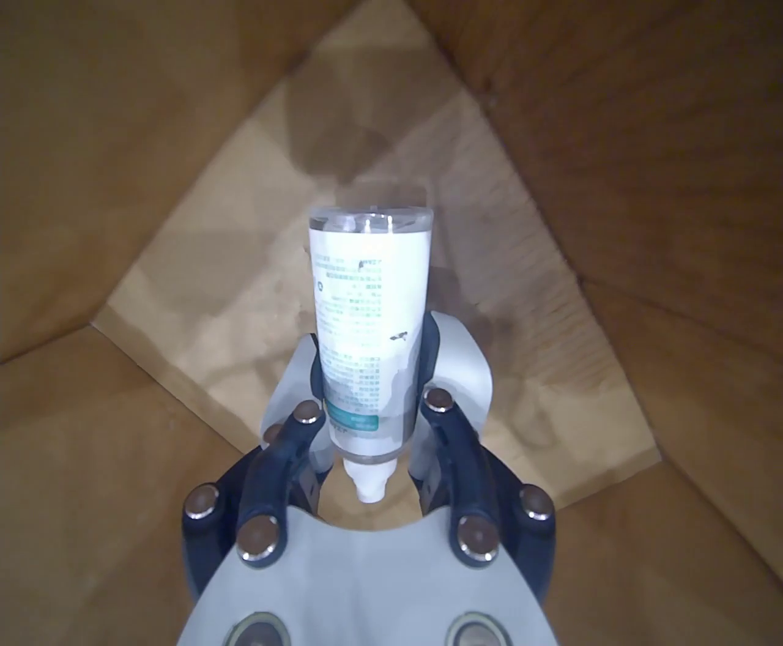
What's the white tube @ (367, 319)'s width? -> 3.4 centimeters, roughly.
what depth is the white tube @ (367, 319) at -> The camera is 8.9 centimeters from the white tube @ (367, 319).
